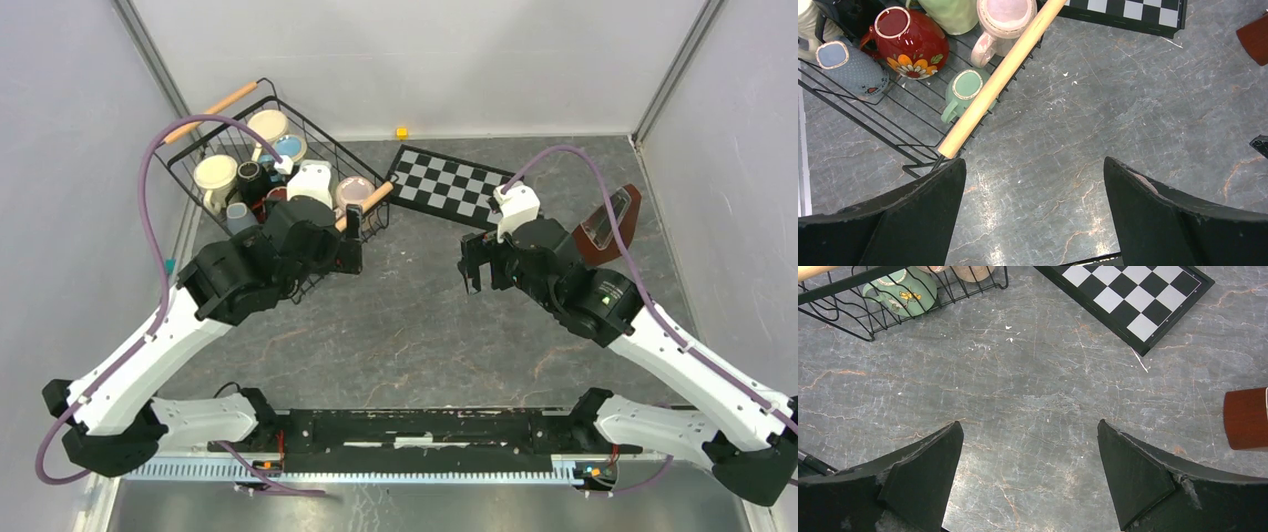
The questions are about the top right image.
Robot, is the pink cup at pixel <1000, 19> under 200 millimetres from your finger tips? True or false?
False.
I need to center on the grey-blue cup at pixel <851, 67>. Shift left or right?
left
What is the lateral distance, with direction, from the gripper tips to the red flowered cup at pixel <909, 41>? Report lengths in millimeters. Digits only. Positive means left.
191
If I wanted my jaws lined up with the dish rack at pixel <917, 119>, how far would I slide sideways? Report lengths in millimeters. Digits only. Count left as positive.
222
